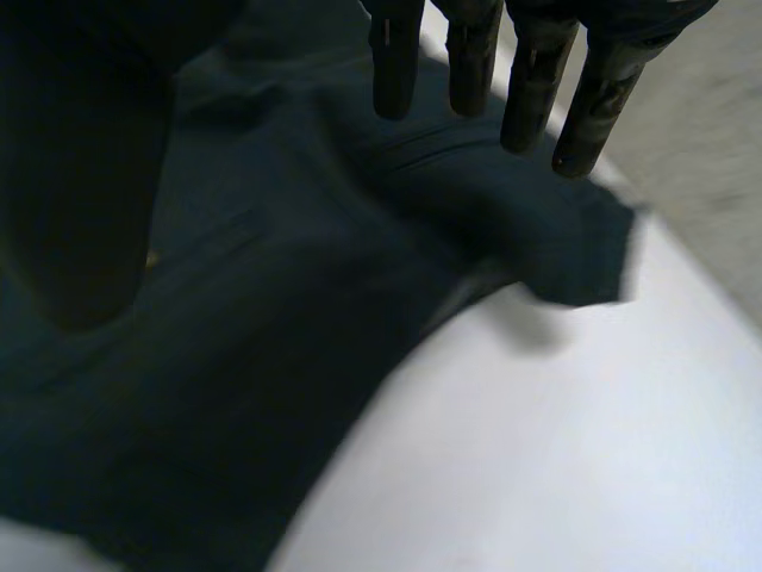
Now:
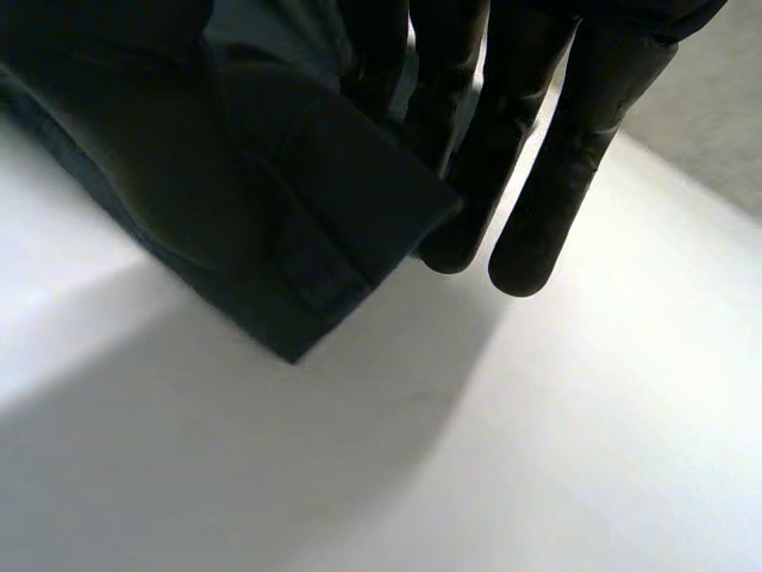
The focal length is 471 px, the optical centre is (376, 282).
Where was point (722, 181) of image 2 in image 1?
out of view
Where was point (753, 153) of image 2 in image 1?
out of view
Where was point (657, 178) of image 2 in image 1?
[751, 363]
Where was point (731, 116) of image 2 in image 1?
out of view
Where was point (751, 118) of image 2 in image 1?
out of view
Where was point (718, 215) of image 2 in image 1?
out of view
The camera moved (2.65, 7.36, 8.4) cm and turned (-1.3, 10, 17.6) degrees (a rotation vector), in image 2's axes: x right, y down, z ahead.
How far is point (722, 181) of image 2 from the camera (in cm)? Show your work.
In image 1: out of view, so can't triangulate
Estimated depth ≈ 53.0 cm
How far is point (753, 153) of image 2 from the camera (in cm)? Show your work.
In image 1: out of view, so can't triangulate
Estimated depth ≈ 50.6 cm
